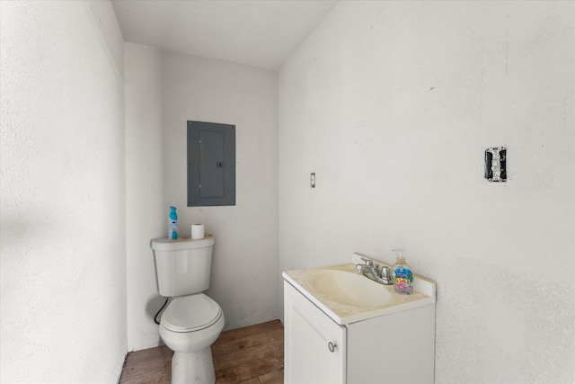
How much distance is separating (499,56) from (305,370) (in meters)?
1.30

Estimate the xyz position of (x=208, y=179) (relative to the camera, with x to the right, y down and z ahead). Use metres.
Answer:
(-0.64, -0.10, 2.19)

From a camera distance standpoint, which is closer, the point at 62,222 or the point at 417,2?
the point at 62,222

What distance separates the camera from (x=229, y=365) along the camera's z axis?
1.80 metres

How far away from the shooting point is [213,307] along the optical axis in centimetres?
175

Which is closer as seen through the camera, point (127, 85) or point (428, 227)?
point (428, 227)

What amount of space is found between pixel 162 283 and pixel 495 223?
77.7 inches

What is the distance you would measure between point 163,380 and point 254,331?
751 millimetres

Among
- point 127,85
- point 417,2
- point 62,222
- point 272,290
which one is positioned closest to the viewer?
point 62,222

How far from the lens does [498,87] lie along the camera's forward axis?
0.81 metres

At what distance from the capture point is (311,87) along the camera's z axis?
1.85 meters

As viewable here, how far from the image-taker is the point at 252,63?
2.27m

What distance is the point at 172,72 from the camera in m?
2.07

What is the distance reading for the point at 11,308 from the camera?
623 millimetres

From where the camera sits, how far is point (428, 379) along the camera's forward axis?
3.30 feet

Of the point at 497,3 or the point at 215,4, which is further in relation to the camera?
the point at 215,4

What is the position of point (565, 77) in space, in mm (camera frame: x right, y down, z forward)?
(704, -289, 678)

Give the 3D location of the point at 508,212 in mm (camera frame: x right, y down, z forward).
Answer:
(654, 61, 792)

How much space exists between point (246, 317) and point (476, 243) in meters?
1.97

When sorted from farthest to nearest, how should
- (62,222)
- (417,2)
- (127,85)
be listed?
(127,85) > (417,2) > (62,222)

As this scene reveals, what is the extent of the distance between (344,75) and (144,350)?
2.34m

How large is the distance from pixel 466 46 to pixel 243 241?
194 cm

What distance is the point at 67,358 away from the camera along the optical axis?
0.91 metres
